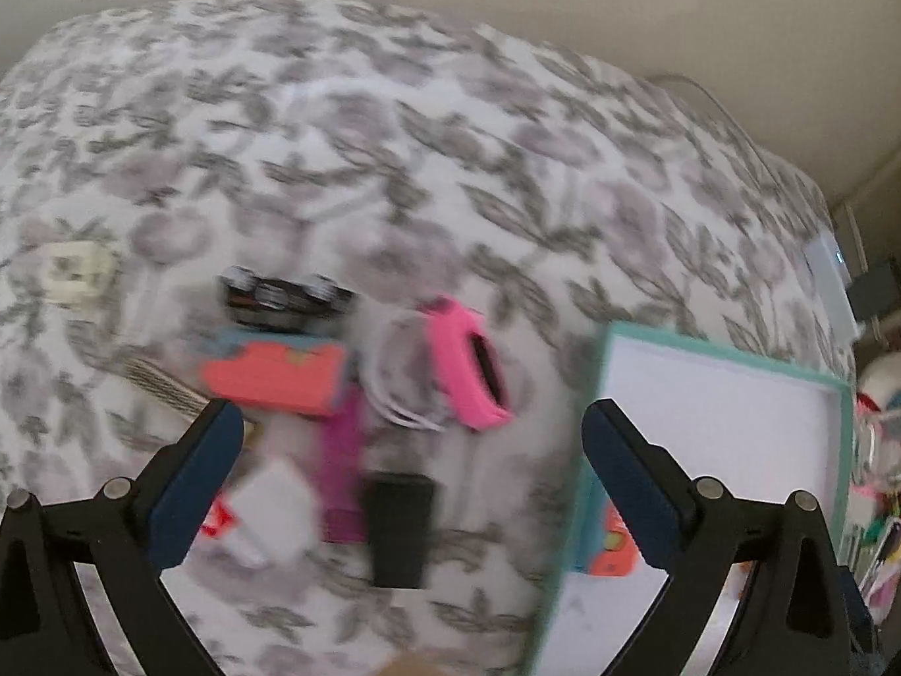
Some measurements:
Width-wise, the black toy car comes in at 27 mm.
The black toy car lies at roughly 197 mm from the camera.
